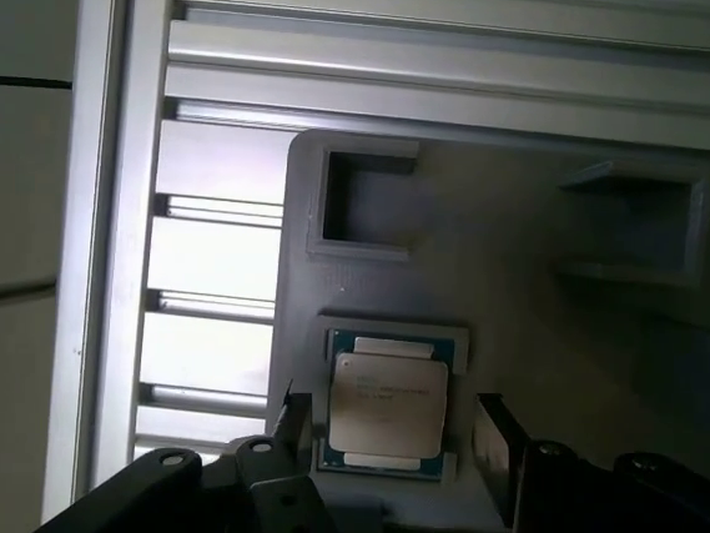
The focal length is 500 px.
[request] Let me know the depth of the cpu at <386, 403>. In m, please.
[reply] 0.183 m.
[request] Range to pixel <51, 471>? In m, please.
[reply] 0.207 m.
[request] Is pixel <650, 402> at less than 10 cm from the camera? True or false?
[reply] False.
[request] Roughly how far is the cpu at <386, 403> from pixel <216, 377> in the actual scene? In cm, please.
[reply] 7.3 cm.
